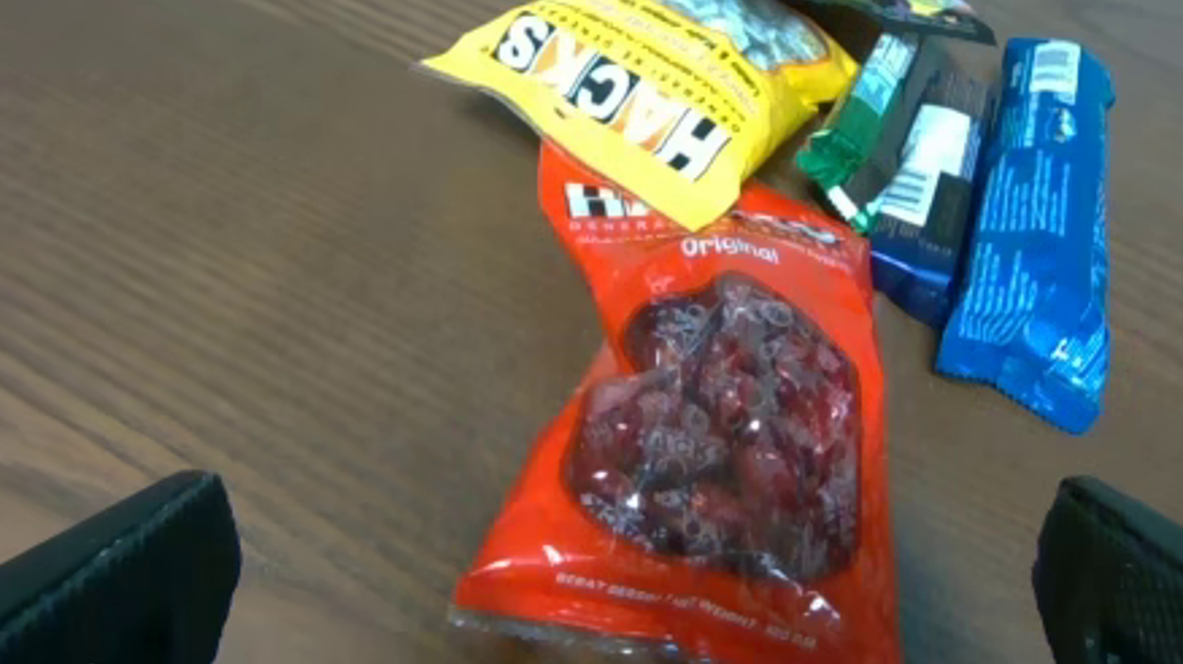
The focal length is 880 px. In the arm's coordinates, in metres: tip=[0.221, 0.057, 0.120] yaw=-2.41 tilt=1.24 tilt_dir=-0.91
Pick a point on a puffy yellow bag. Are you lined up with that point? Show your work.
Puffy yellow bag: pixel (663, 71)
Going straight down, the gripper lands: below the picture
Offset right in the picture ≈ 0.026 m
Offset up in the picture ≈ 0.192 m
Picture right, in the arm's axes = (cos(yaw), sin(yaw)) = (cos(-2.41), sin(-2.41)) = (-0.744, -0.668)
Picture up, in the arm's axes = (-sin(yaw), cos(yaw)) = (0.668, -0.744)
Move = offset right · picture right + offset up · picture up = 0.026 · (-0.744, -0.668) + 0.192 · (0.668, -0.744) = (0.109, -0.160) m
Goal = tip + move = (0.221, 0.057) + (0.109, -0.160) = (0.330, -0.103) m
Length of the move = √(0.109² + (-0.160)²) = 0.194 m
Lined up (within 0.02 m)? 0.194 ≥ 0.02, so no
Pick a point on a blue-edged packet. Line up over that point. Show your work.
Blue-edged packet: pixel (1030, 322)
Going straight down, the gripper lands: below the picture
Offset right in the picture ≈ 0.148 m
Offset up in the picture ≈ 0.125 m
Picture right, in the arm's axes = (cos(yaw), sin(yaw)) = (cos(-2.41), sin(-2.41)) = (-0.744, -0.668)
Picture up, in the arm's axes = (-sin(yaw), cos(yaw)) = (0.668, -0.744)
Move = offset right · picture right + offset up · picture up = 0.148 · (-0.744, -0.668) + 0.125 · (0.668, -0.744) = (-0.027, -0.192) m
Goal = tip + move = (0.221, 0.057) + (-0.027, -0.192) = (0.194, -0.135) m
Length of the move = √((-0.027)² + (-0.192)²) = 0.194 m
Lined up already (within 0.02 m)? 0.194 ≥ 0.02, so no
